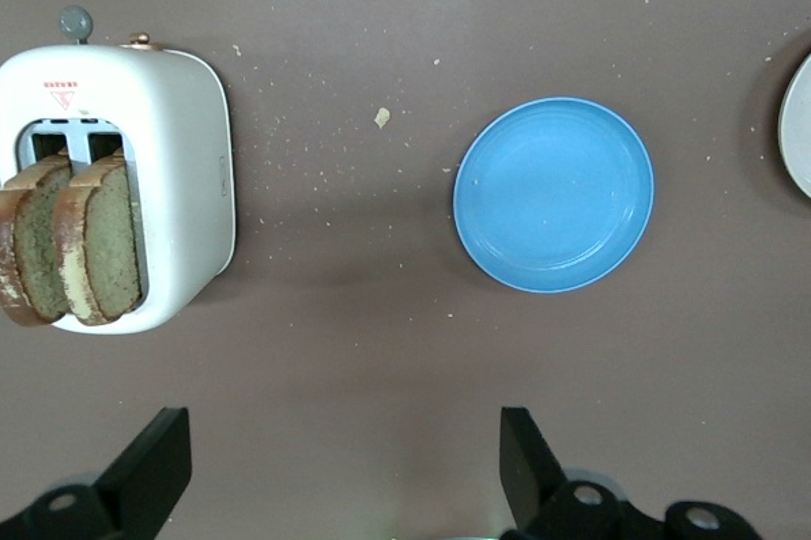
If the gripper is at the image centre, which way, right or left, must it move in the image to reach the toaster?
Left
Measuring the toaster's sideways offset from the gripper along the camera's left-to-right axis, is it negative or positive?
Negative
